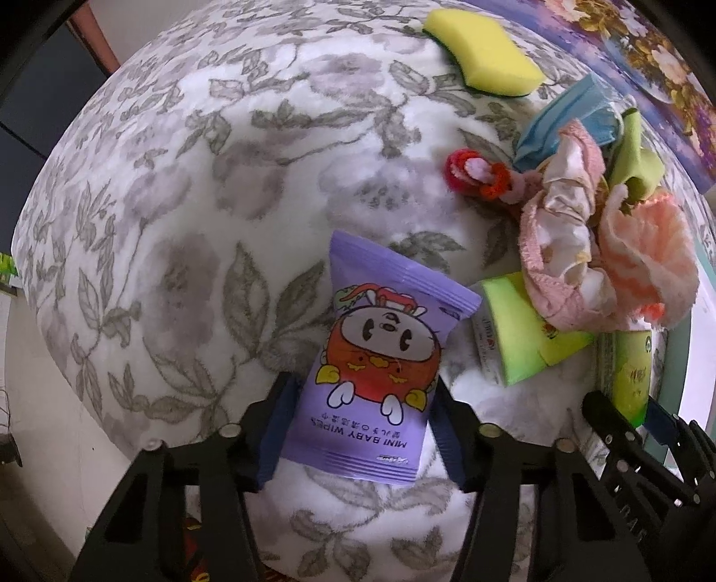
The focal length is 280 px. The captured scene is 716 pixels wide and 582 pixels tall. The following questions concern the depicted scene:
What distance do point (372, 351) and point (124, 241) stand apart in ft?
0.597

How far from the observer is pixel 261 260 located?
0.131m

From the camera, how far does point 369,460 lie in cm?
10.3

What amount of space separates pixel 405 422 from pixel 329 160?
0.138 meters

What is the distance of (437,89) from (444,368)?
191 millimetres

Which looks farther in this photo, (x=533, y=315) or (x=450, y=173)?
(x=450, y=173)

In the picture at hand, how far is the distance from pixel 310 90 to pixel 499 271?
174 mm

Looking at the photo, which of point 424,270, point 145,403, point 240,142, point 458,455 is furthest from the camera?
point 240,142

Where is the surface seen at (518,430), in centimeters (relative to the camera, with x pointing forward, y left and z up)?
(11.7, -8.6, -6.5)

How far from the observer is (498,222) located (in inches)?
5.24

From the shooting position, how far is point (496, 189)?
108 millimetres

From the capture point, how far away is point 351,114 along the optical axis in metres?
0.144

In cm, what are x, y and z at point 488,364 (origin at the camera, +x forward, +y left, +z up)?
(11.3, -6.0, -2.6)

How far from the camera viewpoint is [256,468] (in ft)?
0.211

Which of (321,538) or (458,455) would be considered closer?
(458,455)

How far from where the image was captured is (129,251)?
134 mm

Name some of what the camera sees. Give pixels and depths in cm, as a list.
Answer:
- wipes pack (378, 372): 9.6 cm

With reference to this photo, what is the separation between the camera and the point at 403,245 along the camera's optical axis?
0.132 meters
